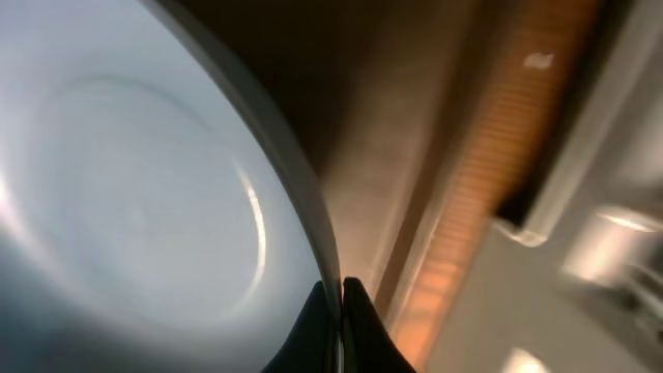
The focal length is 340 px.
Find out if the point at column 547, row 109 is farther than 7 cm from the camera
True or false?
True
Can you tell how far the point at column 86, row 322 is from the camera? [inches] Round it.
7 in
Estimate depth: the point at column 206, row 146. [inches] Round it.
6 in
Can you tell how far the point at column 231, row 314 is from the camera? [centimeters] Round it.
17 cm
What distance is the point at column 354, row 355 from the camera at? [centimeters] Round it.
6 cm
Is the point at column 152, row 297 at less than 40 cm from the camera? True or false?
True
